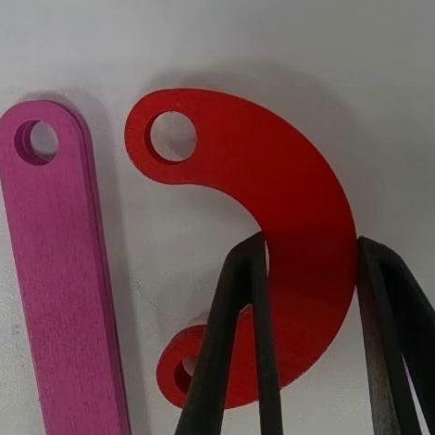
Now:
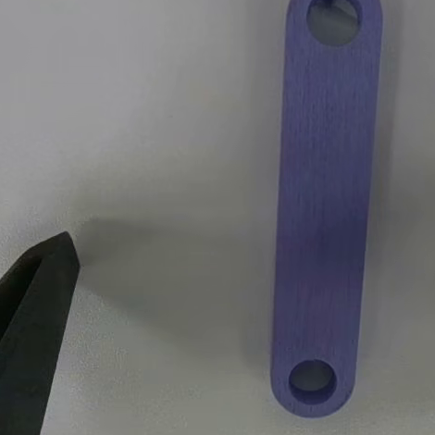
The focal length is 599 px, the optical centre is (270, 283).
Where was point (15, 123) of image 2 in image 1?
out of view
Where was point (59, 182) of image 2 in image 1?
out of view
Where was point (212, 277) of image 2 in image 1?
out of view
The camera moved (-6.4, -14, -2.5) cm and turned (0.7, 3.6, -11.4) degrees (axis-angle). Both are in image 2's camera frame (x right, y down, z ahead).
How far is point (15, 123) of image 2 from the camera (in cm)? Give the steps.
Same point in image 1: out of view, so can't triangulate
Estimated depth ≈ 12.4 cm
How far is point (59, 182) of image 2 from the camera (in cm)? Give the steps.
Same point in image 1: out of view, so can't triangulate
Estimated depth ≈ 12.6 cm
